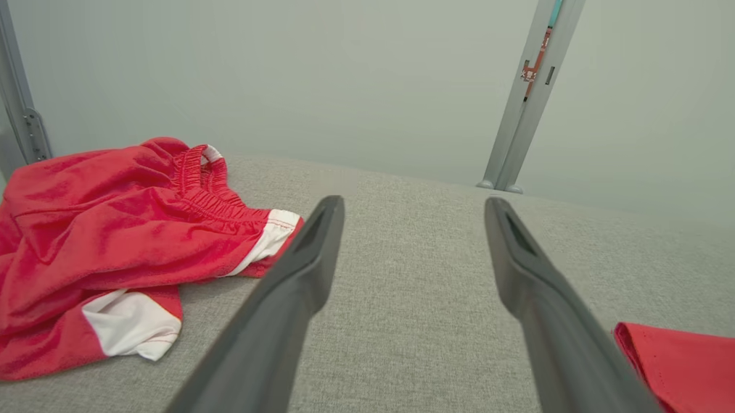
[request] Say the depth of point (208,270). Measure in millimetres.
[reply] About 245 millimetres.
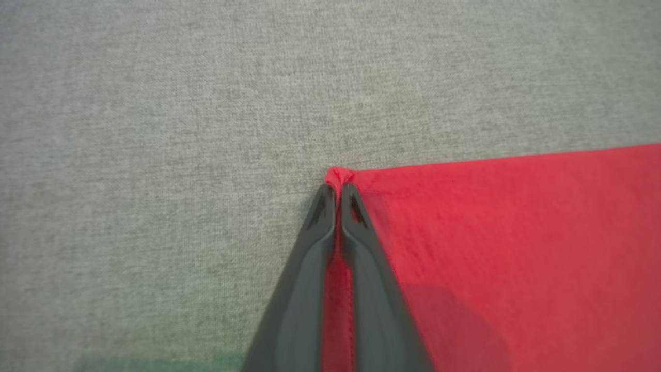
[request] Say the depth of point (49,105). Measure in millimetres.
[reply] About 94 millimetres.
